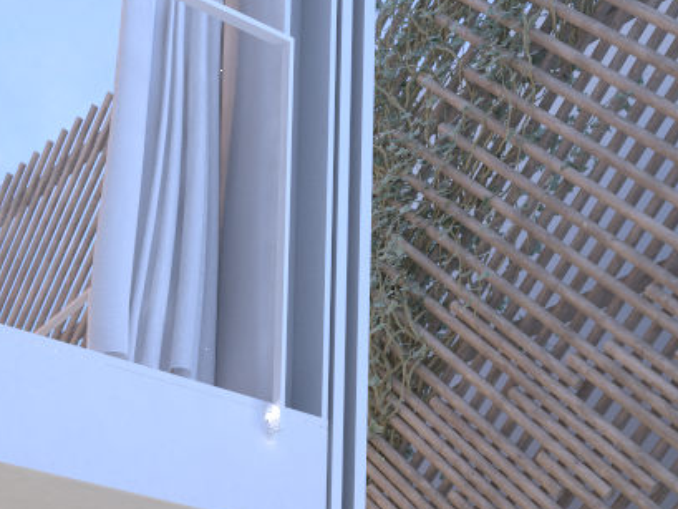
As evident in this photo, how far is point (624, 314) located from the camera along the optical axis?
5668 millimetres

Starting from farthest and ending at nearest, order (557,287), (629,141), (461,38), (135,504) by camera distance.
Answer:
(629,141) > (461,38) > (557,287) > (135,504)

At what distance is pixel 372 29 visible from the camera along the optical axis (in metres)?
2.25

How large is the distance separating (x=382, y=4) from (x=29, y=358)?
367cm

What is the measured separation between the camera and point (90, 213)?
614 cm

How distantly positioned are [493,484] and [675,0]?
4.15 feet

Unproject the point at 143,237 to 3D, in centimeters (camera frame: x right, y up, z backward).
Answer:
(-26, 3, -201)

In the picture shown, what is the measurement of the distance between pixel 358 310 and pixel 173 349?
0.89 feet

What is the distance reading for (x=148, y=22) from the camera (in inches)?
83.7

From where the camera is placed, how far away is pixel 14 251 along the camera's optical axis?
6.54 m

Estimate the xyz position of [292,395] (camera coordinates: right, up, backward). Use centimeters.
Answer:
(-6, -18, -201)

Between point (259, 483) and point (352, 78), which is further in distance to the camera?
point (352, 78)

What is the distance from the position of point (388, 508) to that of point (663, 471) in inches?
36.1

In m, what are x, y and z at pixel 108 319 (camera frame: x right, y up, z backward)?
(-0.30, -0.07, -1.90)

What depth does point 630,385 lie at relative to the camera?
12.3 feet

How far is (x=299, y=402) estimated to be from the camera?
1.99m

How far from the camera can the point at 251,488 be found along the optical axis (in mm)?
1819

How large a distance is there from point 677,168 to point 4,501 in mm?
2635

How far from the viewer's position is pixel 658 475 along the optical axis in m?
3.58

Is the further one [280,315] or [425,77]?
[425,77]

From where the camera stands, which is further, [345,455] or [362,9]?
[362,9]

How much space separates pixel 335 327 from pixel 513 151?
8.22 ft

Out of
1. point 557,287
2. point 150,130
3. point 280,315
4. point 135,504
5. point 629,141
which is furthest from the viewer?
point 629,141
